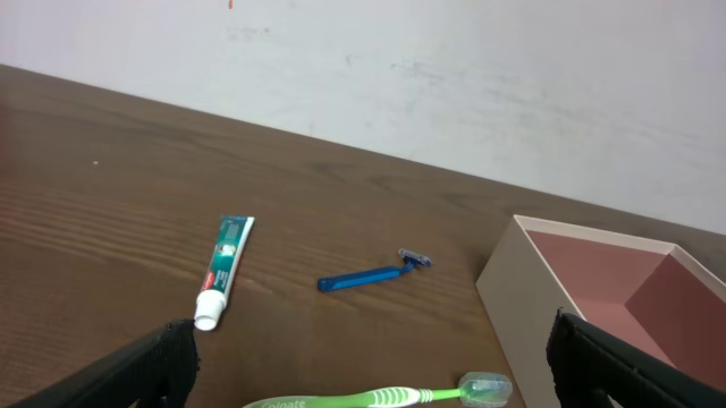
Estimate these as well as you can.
### Would moving the gripper 8 cm in its pointing direction leave it still before the blue razor at <331, 283>? Answer in JSON.
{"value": true}

### how far ahead along the gripper direction is the green toothbrush at <482, 391>
In centimeters, please. Roughly is fine. Answer in JSON.
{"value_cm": 11}

### Q: how far are the fingertips from the toothpaste tube at <235, 227> in centimeters? Roughly is fine. Answer in JSON.
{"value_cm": 28}

### does the gripper need to shift left to line up with the green toothbrush at <482, 391>
Answer in JSON.
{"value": false}

### Looking at the image, how far left or right of the fingertips is the blue razor at <331, 283> in centimeters? Roughly is fine. Answer in JSON. Use signs: + is right.
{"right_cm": -3}

### Which direction along the image's vertical axis must the gripper shift to point at the green toothbrush at <482, 391>? Answer in JSON.
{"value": "down"}

